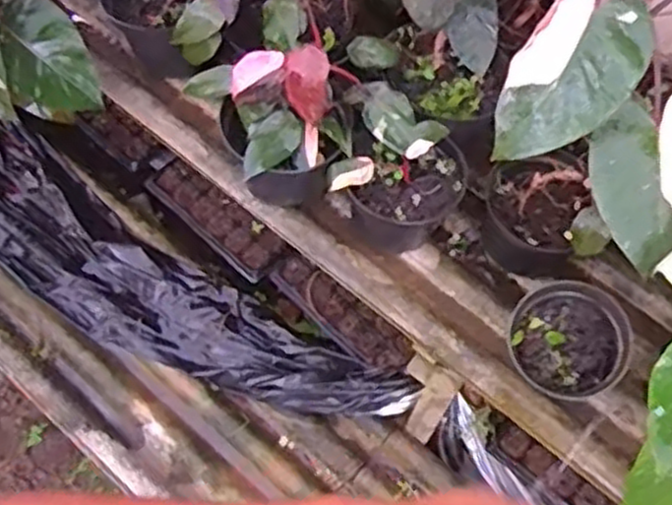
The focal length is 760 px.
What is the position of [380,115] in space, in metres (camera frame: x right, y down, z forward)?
(0.053, -0.163, 0.911)

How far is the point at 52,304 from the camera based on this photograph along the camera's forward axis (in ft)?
4.094

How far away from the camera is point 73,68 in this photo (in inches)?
40.31

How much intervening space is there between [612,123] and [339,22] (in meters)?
0.453

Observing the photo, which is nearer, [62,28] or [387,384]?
[62,28]

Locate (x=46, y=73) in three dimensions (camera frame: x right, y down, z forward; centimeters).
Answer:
(-37.4, -23.2, 98.4)

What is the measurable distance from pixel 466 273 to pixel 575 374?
0.197 metres

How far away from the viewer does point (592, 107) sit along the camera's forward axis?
70.8 centimetres

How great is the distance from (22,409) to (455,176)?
1156 mm

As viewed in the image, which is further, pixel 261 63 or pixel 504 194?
pixel 504 194

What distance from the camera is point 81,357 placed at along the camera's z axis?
3.968 feet

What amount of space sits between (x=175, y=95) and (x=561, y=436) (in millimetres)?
705

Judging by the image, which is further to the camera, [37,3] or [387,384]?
[387,384]

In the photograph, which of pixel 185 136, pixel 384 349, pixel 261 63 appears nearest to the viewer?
pixel 261 63

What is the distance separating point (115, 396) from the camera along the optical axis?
1188mm

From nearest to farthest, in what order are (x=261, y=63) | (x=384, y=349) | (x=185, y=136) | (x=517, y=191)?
(x=261, y=63), (x=517, y=191), (x=185, y=136), (x=384, y=349)

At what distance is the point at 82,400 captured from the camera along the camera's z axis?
1.182 m

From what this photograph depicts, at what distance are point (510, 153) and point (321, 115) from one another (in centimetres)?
27.2

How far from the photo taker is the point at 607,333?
2.878ft

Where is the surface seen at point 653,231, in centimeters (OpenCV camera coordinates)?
(30.3, -2.0, 73.2)

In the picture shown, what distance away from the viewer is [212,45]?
100.8cm

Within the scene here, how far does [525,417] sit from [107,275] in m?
0.724

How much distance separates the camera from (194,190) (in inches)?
52.16
